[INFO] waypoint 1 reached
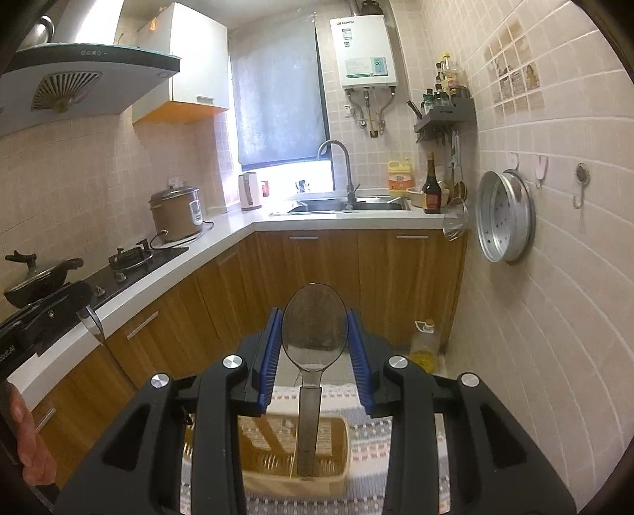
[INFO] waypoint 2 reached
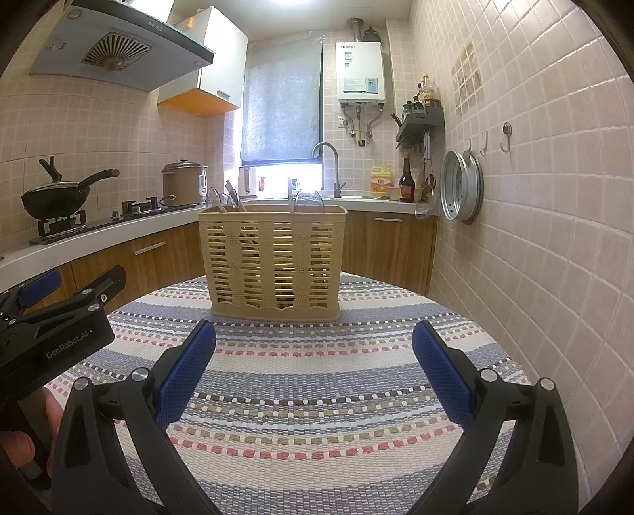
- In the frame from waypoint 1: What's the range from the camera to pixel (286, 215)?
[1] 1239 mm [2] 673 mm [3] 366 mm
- [1] 1239 mm
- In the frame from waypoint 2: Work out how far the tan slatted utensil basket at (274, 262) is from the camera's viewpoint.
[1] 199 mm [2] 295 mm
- [2] 295 mm
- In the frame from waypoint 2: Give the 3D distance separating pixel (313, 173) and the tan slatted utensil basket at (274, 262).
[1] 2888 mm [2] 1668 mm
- [2] 1668 mm
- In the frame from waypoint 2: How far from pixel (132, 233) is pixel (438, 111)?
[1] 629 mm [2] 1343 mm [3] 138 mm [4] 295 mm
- [2] 1343 mm
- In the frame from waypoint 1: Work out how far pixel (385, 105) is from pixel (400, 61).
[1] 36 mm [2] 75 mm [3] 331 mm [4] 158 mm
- [3] 331 mm
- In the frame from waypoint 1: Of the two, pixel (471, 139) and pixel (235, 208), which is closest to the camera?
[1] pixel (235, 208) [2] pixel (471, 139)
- [2] pixel (471, 139)
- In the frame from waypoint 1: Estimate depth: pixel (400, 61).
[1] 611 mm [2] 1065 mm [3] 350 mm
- [2] 1065 mm
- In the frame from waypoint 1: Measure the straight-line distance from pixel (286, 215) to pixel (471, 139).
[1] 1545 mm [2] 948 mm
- [2] 948 mm
